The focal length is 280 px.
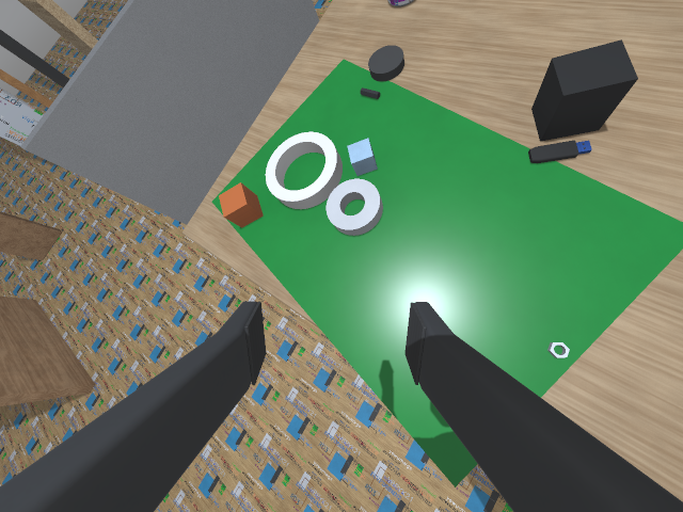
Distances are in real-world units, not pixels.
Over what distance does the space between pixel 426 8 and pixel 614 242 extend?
41.5 centimetres

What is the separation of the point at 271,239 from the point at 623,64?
0.401 m

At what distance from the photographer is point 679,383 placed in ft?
0.720

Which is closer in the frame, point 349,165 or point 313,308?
point 313,308

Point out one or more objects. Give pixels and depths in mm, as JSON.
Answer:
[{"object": "nut", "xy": [562, 346], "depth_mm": 244}, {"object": "block", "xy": [582, 91], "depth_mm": 245}, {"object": "cube", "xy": [362, 157], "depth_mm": 342}, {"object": "plug", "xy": [558, 152], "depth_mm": 290}]

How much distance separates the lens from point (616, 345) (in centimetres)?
23.8

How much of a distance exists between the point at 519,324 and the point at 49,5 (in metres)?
2.852

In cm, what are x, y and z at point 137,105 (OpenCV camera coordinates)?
(-39.8, -29.4, 53.6)

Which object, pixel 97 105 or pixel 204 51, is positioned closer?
pixel 97 105

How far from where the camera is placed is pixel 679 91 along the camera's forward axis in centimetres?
27.7

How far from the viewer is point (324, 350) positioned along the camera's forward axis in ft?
3.532

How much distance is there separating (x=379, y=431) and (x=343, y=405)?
0.484 ft

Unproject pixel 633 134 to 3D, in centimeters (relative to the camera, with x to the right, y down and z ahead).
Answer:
(29.6, -12.3, 27.9)

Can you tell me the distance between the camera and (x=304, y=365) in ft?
3.561

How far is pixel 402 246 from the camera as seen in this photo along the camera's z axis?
12.71 inches

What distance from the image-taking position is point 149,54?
0.519m

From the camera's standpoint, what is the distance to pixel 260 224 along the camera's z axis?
40.0 centimetres

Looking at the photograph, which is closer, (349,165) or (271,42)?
(349,165)
